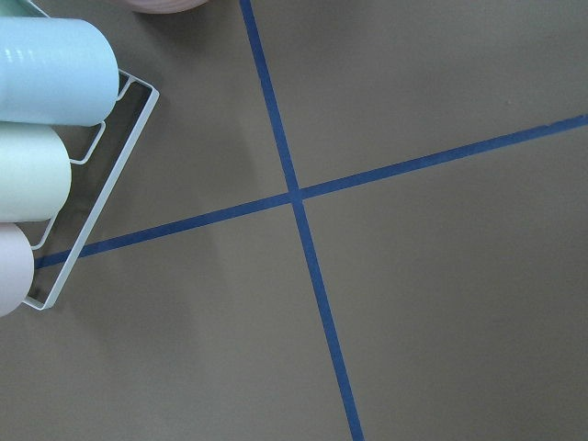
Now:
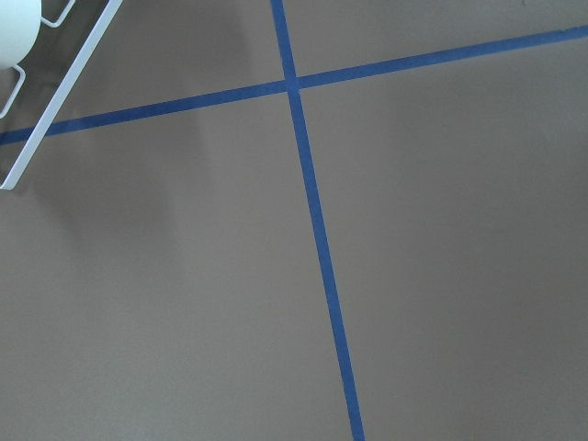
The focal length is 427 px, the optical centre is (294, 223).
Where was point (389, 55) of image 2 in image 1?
[383, 162]
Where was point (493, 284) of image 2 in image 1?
[501, 372]
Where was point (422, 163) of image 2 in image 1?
[422, 260]
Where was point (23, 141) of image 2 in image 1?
[60, 264]
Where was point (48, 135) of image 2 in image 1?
[81, 256]
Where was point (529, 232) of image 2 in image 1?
[532, 320]
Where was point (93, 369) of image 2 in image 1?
out of view
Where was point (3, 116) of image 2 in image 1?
[42, 244]
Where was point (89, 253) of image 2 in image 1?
[121, 360]
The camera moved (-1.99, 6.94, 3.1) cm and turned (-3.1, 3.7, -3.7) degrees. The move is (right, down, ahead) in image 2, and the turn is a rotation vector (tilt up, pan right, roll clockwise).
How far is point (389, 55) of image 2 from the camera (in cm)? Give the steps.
Same point in image 1: (383, 162)
Lens distortion: small
Without the rotation = (383, 162) rotated by (3.1, -3.7, 3.7) degrees = (360, 144)
Parallax in y = 144 - 55 = 89 px
Pixels from centre = 144 - 223 = -79 px
Depth = (focal length * move down - pixels from centre * move ahead) / parallax = (427 * 6.94 - (-79) * 3.1) / 89 = (2963.38 - (-244.9)) / 89 = 3208.28 / 89 = 36.0 cm
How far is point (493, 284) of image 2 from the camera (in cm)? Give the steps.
Same point in image 1: (501, 372)
Lens distortion: small
Without the rotation = (501, 372) rotated by (3.1, -3.7, 3.7) degrees = (456, 354)
Parallax in y = 354 - 284 = 70 px
Pixels from centre = 354 - 223 = 131 px
Depth = (focal length * move down - pixels from centre * move ahead) / parallax = (427 * 6.94 - 131 * 3.1) / 70 = (2963.38 - 406.1) / 70 = 2557.28 / 70 = 36.5 cm
